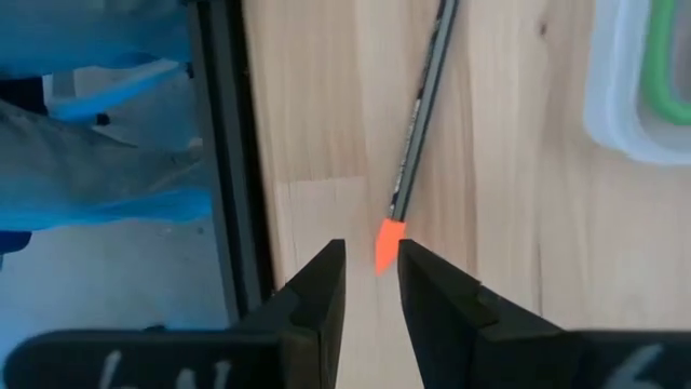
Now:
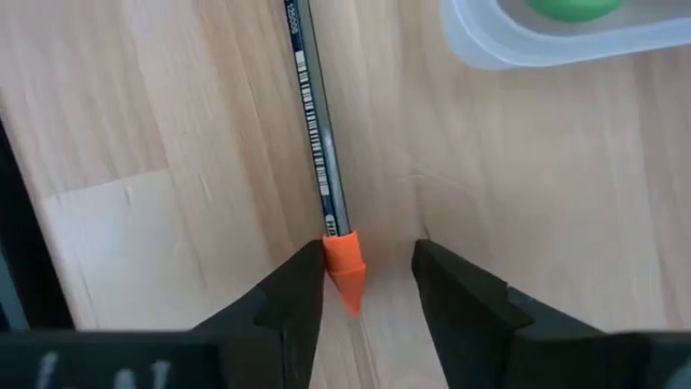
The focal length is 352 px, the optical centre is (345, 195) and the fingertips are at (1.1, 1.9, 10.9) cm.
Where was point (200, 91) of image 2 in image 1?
[401, 130]
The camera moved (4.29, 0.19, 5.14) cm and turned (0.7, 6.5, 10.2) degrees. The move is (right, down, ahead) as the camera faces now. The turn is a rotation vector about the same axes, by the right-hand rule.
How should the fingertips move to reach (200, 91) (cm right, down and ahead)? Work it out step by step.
In image 1: (401, 130)
Lens distortion: small
Corrected for the turn = (401, 130) rotated by (-0.7, -6.5, -10.2) degrees = (349, 130)
Disparity in x = 349 - 200 = 149 px
Pixels from centre = 349 - 345 = 4 px
Depth = (focal length · move right - pixels from centre · move ahead) / disparity = (352 · 4.29 - 4 · 5.14) / 149 = (1510.08 - 20.56) / 149 = 1489.52 / 149 = 10.0 cm
Right of the camera = (x - centre x) · depth / focal length = (200 - 345) · 10.0 / 352 = -4.1 cm
Down from the camera = (y - centre y) · depth / focal length = (91 - 195) · 10.0 / 352 = -3.0 cm
From the fingertips = (right, down, depth) - fingertips = (-4.1, -3.0, 10.0) - (1.1, 1.9, 10.9) = (-5.2, -4.9, -0.9) cm
Is that point where the fingertips would close? no
